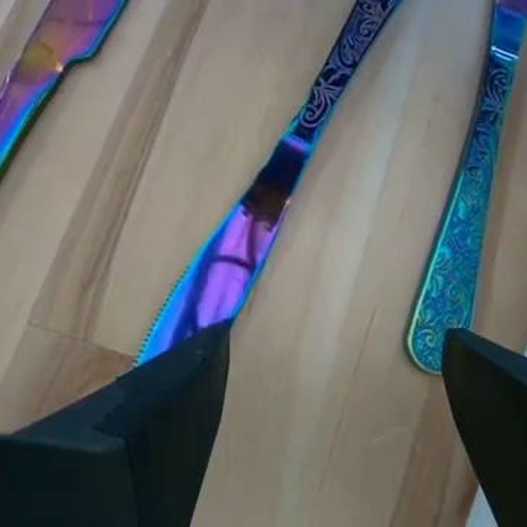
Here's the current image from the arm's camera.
Relative to my gripper, is the knife located at (210, 293) on the left or the right? Left.
how far left right up down to get on the patterned handle located at (350, 35)
In millimetres, please. No need to be exact. Say it as you would aloud. Right by nine millimetres, up by seventy-six millimetres.
In order to align with the embossed rainbow handle located at (444, 308), should the arm translate left or right? Right.
